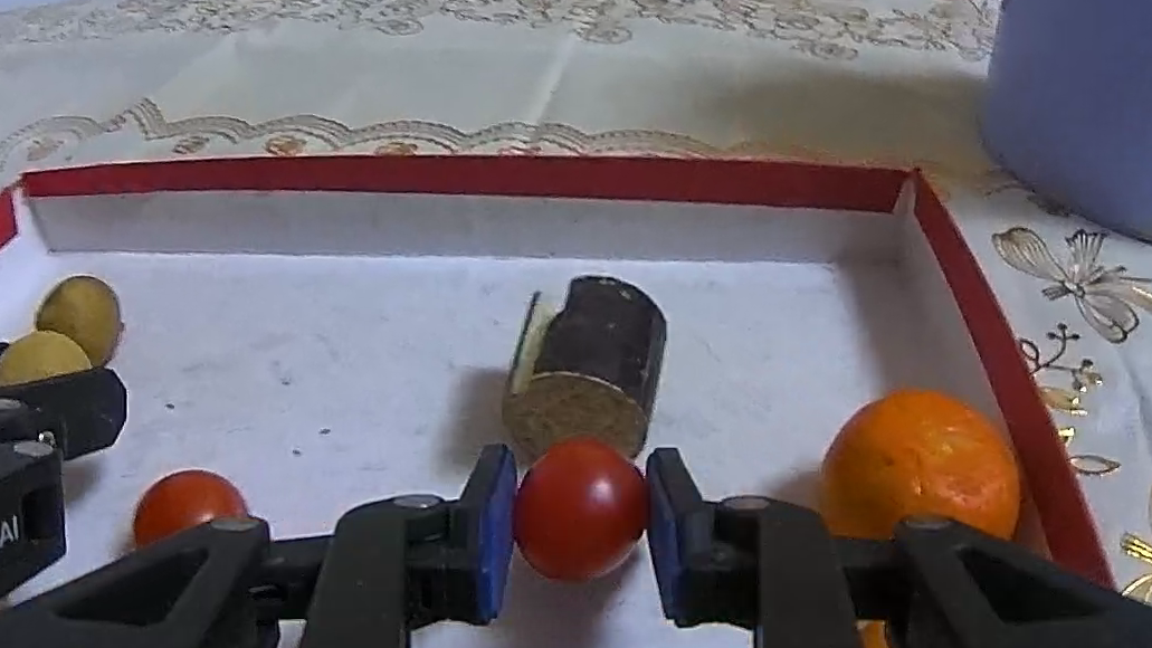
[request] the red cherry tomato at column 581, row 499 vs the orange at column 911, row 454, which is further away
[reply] the orange
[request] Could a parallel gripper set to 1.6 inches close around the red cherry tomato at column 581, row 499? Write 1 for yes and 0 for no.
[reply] 1
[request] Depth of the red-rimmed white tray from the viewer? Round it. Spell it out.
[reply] ten inches
